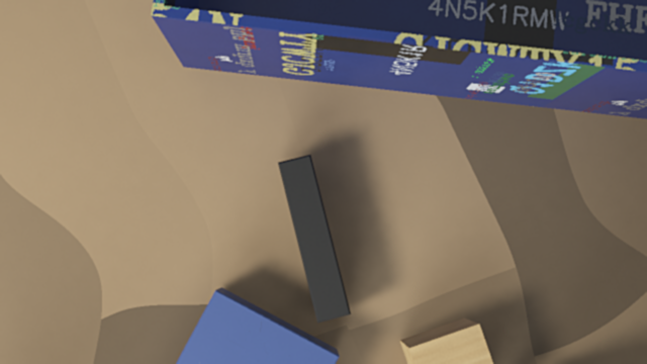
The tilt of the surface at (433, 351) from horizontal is 0 degrees.
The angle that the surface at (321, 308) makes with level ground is 1 degree.
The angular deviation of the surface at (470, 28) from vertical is 90 degrees.
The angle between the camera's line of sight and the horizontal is 85 degrees.
